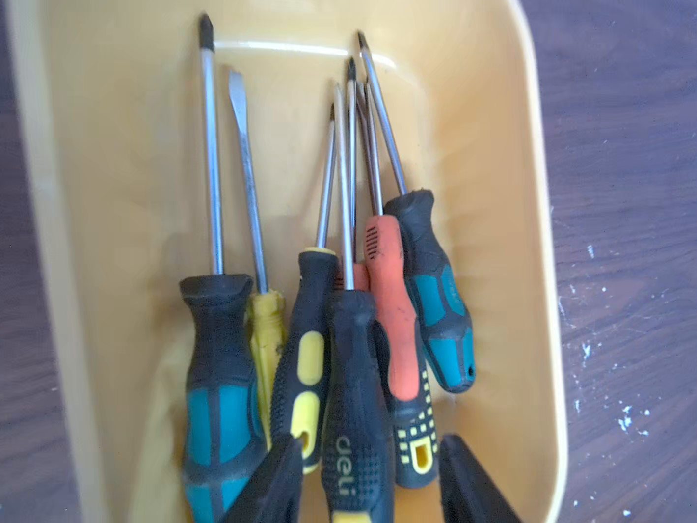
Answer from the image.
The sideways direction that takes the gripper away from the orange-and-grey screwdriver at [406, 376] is left.
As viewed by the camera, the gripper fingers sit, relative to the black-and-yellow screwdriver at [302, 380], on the right.
